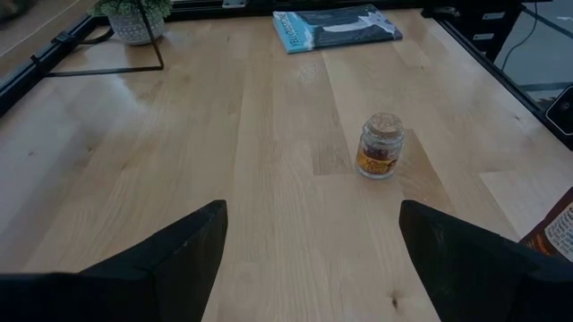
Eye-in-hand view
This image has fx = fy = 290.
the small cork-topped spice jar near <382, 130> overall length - 65 mm.
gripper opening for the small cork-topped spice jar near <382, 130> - 38 mm.
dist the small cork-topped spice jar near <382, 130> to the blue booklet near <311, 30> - 354 mm.
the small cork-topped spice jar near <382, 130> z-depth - 264 mm.
